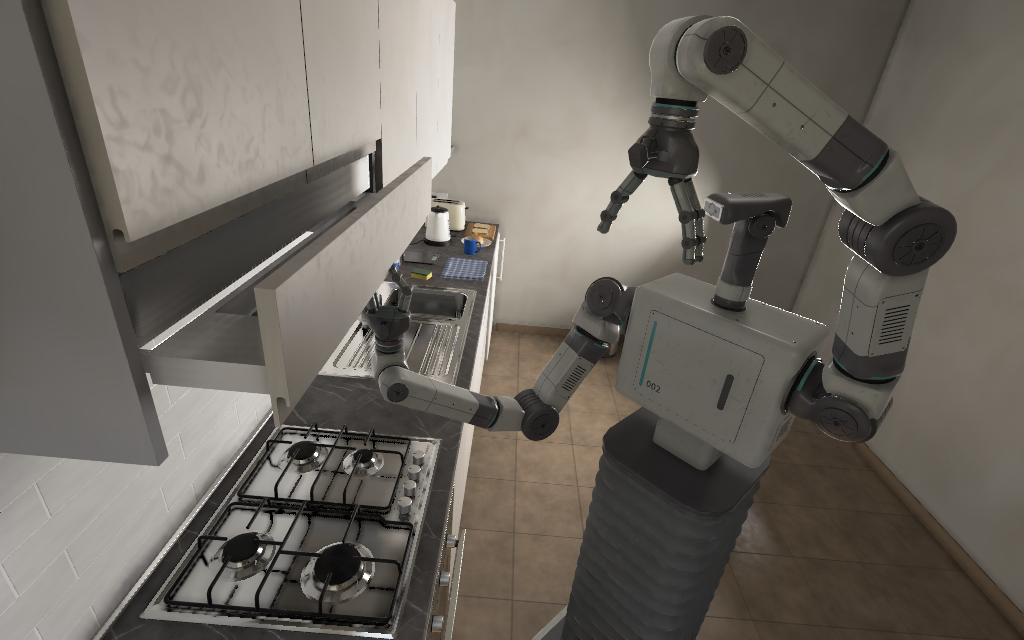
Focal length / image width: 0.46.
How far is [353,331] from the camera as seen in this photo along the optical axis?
2023 mm

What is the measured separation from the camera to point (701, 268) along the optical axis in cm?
380.6

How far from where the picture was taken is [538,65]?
3.218 metres

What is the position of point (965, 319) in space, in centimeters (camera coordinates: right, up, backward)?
(227.0, 0.2, -245.8)

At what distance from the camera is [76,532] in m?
0.846

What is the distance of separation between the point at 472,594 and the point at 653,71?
2020 millimetres

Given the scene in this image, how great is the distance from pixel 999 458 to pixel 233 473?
3101 mm

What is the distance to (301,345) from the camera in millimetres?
558

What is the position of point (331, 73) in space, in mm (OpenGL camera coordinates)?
(-333, 454, -905)

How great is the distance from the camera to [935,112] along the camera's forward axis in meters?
2.752

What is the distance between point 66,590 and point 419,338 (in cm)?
131.3

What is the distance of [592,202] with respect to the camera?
3603mm

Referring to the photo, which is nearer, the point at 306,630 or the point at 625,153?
the point at 306,630

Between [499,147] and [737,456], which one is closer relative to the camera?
[737,456]

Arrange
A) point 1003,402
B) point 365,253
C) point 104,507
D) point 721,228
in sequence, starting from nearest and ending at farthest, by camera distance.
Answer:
point 365,253, point 104,507, point 1003,402, point 721,228

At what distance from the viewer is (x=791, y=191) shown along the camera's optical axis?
353.2 cm

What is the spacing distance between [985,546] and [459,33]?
392.3cm

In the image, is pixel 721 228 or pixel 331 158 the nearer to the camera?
pixel 331 158

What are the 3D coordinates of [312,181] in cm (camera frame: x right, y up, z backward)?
(-38.1, 26.5, -93.9)

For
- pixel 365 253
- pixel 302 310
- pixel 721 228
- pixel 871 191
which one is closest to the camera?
pixel 302 310

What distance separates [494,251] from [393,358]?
2162 mm

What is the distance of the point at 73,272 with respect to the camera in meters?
0.460

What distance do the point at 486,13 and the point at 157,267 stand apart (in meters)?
3.175
